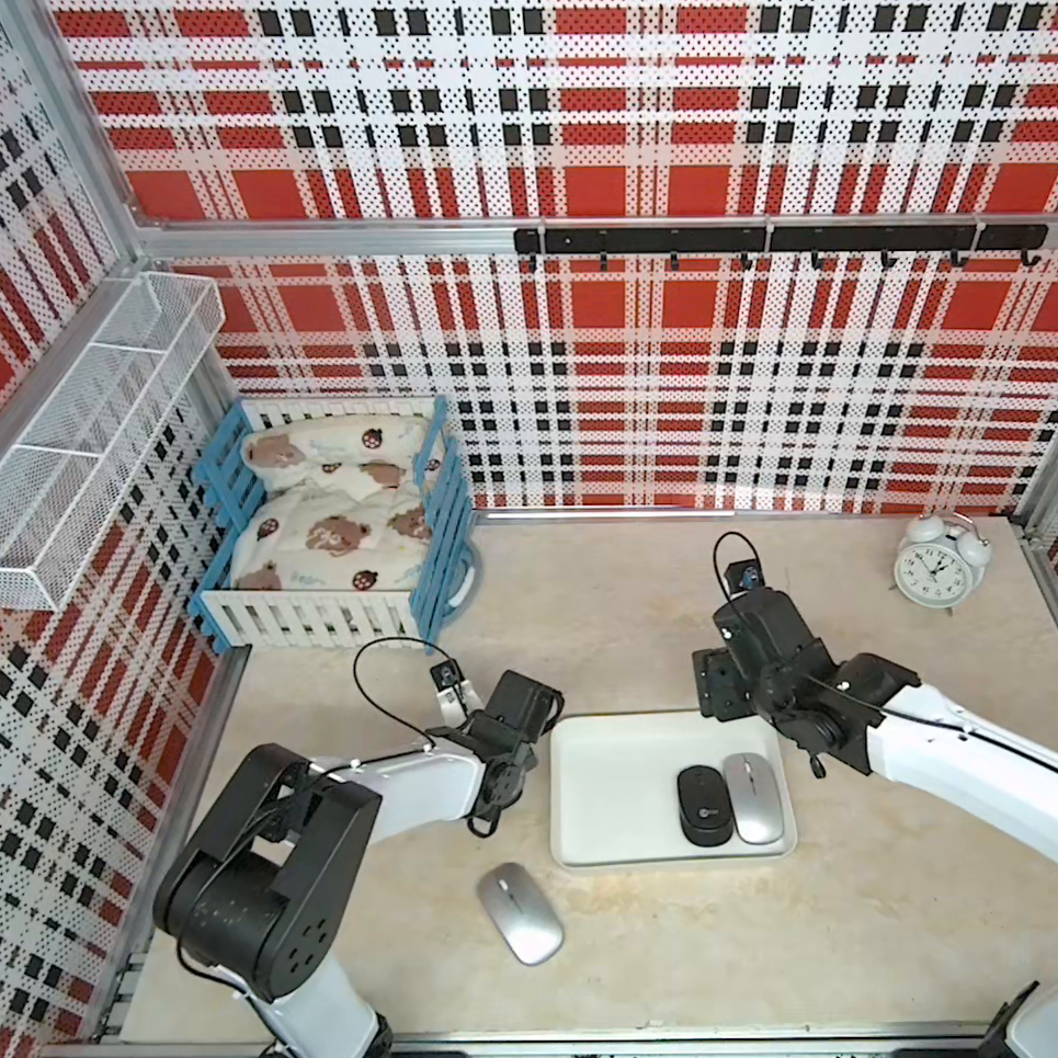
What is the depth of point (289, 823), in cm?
53.0
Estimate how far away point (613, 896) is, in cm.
87.7
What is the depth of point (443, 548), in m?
1.110
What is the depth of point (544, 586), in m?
1.152
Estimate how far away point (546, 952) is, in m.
0.838
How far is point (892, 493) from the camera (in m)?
1.255
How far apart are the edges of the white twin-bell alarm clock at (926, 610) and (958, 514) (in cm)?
13.9
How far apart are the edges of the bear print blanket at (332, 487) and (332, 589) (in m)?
0.177
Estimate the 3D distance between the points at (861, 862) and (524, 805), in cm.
38.9
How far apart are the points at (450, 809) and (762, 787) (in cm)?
40.5
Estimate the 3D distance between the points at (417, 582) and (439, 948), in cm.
43.9
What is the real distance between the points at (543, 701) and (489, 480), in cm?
56.8
